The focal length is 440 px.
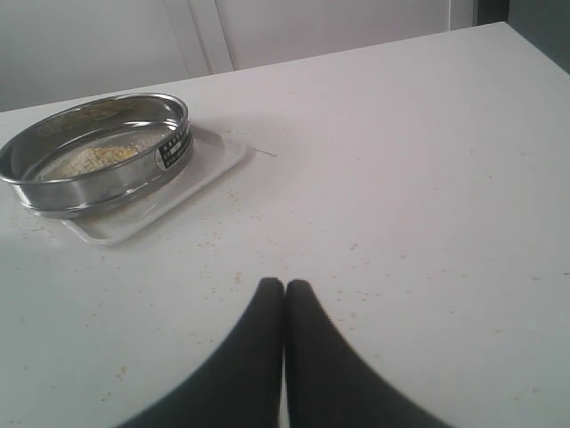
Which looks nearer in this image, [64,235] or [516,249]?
[516,249]

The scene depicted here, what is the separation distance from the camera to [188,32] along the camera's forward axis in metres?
0.96

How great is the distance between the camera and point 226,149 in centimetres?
50.9

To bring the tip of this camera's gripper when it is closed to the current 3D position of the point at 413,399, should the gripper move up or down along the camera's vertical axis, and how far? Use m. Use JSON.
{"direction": "down", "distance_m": 0.083}

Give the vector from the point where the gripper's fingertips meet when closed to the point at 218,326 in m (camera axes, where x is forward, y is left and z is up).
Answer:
(0.197, 0.047, -0.061)

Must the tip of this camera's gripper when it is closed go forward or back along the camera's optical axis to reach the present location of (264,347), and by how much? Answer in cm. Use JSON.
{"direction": "back", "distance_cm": 3.8}

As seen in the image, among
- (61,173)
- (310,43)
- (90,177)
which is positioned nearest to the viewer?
(90,177)

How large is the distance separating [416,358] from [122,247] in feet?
0.89

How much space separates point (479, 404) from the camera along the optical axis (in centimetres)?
24.4

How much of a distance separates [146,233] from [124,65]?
2.343ft

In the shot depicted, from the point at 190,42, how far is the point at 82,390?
828mm

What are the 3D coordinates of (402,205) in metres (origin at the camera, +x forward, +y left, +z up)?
(0.382, -0.102, -0.007)

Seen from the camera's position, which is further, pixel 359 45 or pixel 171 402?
pixel 359 45

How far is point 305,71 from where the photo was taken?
0.65 metres

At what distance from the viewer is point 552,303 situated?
11.18 inches

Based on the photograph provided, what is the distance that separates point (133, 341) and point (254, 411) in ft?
0.96

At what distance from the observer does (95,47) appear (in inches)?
38.48

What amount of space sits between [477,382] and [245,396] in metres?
0.23

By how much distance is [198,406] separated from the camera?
0.205 feet

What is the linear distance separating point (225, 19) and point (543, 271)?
0.83m

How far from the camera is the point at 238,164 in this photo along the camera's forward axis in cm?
48.3

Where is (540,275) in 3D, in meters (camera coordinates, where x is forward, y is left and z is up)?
(0.302, -0.174, -0.053)

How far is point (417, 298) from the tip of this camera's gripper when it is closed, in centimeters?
21.0

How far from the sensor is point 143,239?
1.347 feet

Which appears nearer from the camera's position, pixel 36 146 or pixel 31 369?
pixel 31 369

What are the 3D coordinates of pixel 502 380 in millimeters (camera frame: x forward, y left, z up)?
(252, -124, -104)

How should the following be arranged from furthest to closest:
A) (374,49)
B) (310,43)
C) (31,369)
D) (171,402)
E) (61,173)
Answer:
(310,43) → (374,49) → (61,173) → (31,369) → (171,402)
